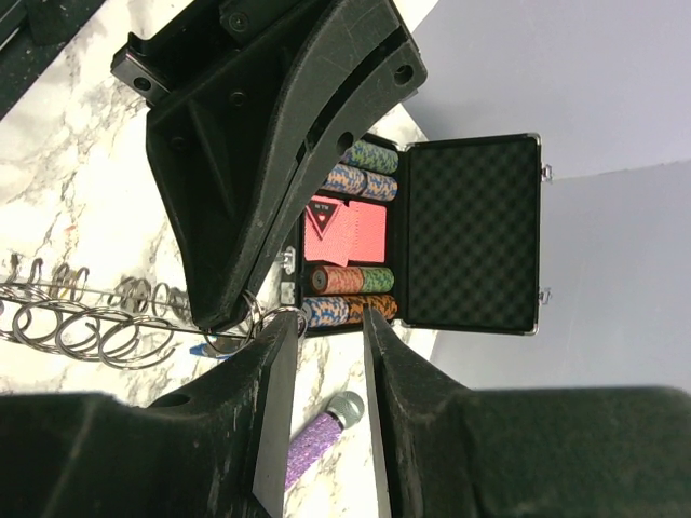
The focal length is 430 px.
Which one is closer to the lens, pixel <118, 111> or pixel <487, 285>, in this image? pixel <118, 111>
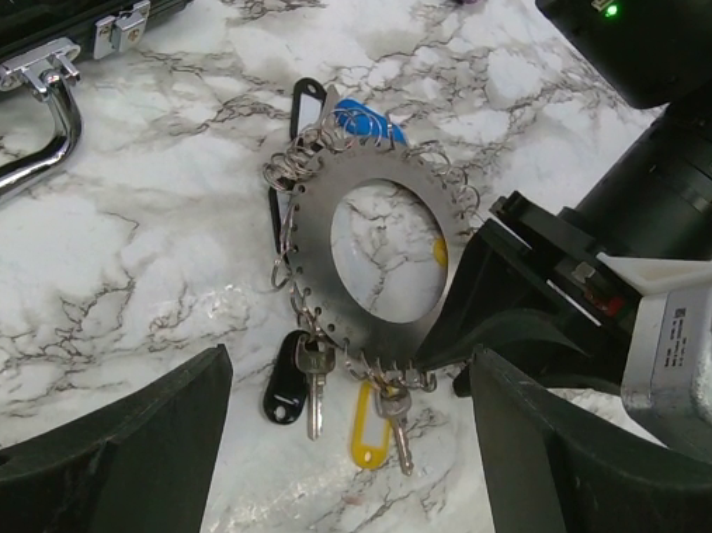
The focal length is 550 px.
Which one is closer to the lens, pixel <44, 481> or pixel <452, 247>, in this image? pixel <44, 481>
